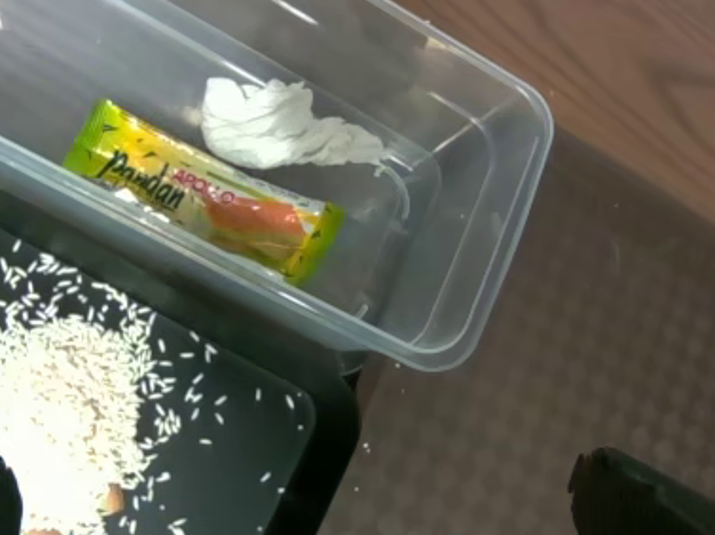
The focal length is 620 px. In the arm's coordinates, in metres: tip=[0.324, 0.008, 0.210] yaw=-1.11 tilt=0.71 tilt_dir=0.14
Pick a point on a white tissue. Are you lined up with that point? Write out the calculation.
White tissue: pixel (262, 131)
Where the gripper would land if lowered vertically: (173, 425)
Offset right in the image ~ 0.034 m
Offset up in the image ~ 0.141 m
Image right, in the arm's axes = (cos(yaw), sin(yaw)) = (cos(-1.11), sin(-1.11)) = (0.445, -0.896)
Image up, in the arm's axes = (-sin(yaw), cos(yaw)) = (0.896, 0.445)
Move = offset right * image right + offset up * image up = 0.034 * (0.445, -0.896) + 0.141 * (0.896, 0.445) = (0.141, 0.032) m
Target = tip + move = (0.324, 0.008) + (0.141, 0.032) = (0.465, 0.040) m
Length of the move = sqrt(0.141**2 + 0.032**2) = 0.145 m
Lined up (within 0.02 m)? 0.145 >= 0.02, so no
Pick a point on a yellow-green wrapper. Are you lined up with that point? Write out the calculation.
Yellow-green wrapper: pixel (251, 217)
Where the gripper would land if lowered vertically: (173, 425)
Offset right in the image ~ 0.032 m
Offset up in the image ~ 0.101 m
Image right, in the arm's axes = (cos(yaw), sin(yaw)) = (cos(-1.11), sin(-1.11)) = (0.445, -0.896)
Image up, in the arm's axes = (-sin(yaw), cos(yaw)) = (0.896, 0.445)
Move = offset right * image right + offset up * image up = 0.032 * (0.445, -0.896) + 0.101 * (0.896, 0.445) = (0.105, 0.016) m
Target = tip + move = (0.324, 0.008) + (0.105, 0.016) = (0.429, 0.024) m
Length of the move = sqrt(0.105**2 + 0.016**2) = 0.106 m
Lined up (within 0.02 m)? 0.106 >= 0.02, so no
